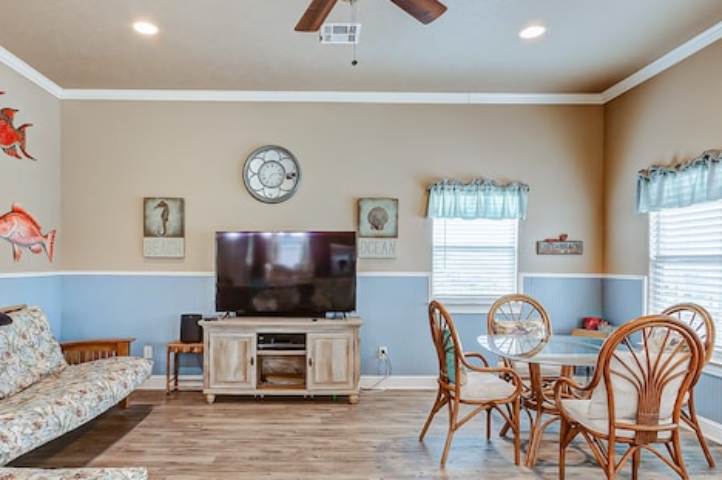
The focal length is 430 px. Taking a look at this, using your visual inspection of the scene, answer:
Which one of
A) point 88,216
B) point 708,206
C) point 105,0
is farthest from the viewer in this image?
point 88,216

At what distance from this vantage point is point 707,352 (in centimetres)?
249

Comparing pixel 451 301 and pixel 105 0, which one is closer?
pixel 105 0

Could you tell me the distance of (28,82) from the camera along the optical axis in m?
3.69

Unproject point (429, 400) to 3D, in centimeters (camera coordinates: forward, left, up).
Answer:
(390, -62, -147)

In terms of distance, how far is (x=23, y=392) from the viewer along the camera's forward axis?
2579 millimetres

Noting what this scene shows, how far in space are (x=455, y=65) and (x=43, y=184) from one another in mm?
3841

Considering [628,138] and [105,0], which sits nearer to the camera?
[105,0]

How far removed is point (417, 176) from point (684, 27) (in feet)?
7.27

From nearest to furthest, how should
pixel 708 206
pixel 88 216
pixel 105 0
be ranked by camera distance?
pixel 105 0, pixel 708 206, pixel 88 216

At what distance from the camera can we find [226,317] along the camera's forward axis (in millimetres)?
3950

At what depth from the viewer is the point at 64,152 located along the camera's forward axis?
4.14 metres

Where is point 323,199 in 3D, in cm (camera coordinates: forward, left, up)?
(429, 38, 39)

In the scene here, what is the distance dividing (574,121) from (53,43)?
4.63 meters

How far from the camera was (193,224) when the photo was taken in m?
4.20

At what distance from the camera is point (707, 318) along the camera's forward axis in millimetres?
2658

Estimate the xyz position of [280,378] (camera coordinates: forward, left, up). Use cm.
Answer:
(385, 75, -128)

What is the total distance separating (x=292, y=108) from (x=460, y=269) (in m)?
2.30

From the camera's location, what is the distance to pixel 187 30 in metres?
3.07

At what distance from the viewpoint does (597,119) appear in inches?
178

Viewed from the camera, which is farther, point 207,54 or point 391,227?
point 391,227

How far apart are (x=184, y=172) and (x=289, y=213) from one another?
1.11 m

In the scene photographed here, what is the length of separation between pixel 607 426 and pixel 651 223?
2.34 meters
